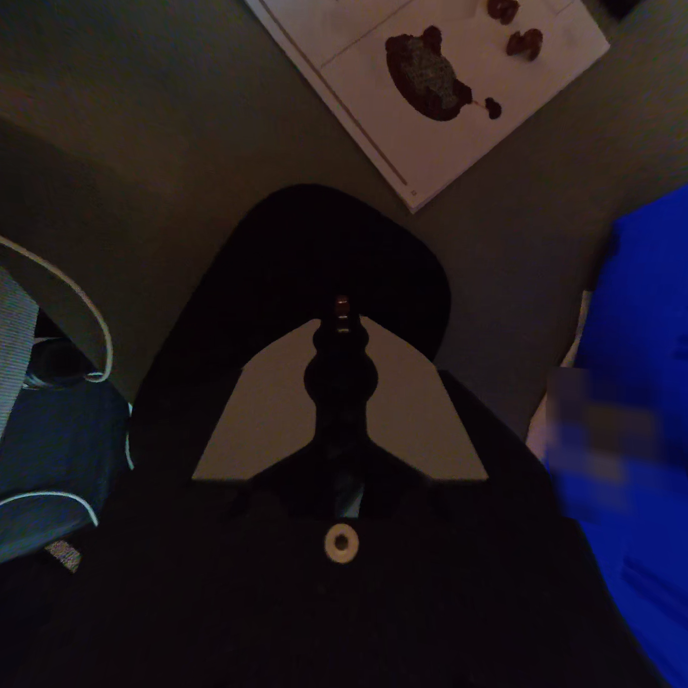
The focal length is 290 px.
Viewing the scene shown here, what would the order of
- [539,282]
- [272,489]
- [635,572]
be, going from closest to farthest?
1. [272,489]
2. [635,572]
3. [539,282]

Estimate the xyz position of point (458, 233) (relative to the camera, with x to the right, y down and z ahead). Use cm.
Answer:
(7.0, -6.7, 17.6)

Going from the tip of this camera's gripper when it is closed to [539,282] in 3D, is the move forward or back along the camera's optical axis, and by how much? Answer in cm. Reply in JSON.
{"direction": "forward", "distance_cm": 3.8}

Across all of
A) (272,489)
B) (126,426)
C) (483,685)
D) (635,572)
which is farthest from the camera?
(126,426)

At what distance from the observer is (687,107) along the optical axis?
194 mm

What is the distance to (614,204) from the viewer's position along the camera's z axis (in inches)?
7.39

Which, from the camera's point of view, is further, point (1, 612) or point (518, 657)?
point (1, 612)

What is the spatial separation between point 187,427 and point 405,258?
0.132 m

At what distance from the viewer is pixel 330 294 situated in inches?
5.97

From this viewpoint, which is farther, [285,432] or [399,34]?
[399,34]

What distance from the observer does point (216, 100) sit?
0.522 ft

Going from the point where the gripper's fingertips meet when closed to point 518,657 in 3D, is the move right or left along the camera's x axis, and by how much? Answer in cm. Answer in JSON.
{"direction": "right", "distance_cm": 2.4}

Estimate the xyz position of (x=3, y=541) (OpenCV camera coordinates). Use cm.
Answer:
(-22.0, 12.8, 18.7)

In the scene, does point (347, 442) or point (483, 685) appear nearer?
point (483, 685)

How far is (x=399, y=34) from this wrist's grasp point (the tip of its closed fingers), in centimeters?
17.9

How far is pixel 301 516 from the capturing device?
145 millimetres

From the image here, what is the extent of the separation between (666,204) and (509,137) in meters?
0.090

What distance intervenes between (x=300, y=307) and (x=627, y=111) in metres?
0.250

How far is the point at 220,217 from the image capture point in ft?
0.523

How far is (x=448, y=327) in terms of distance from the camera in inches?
6.87

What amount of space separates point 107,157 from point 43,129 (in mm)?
32

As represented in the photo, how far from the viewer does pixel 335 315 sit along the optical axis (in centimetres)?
14.8

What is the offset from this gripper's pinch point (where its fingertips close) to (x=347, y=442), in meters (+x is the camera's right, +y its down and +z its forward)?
(0.003, 0.061, 0.005)

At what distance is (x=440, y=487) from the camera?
0.203 ft

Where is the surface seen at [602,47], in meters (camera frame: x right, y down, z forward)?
(0.167, -0.191, 0.186)

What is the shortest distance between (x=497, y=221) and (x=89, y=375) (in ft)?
0.834

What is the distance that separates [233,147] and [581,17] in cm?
23.6
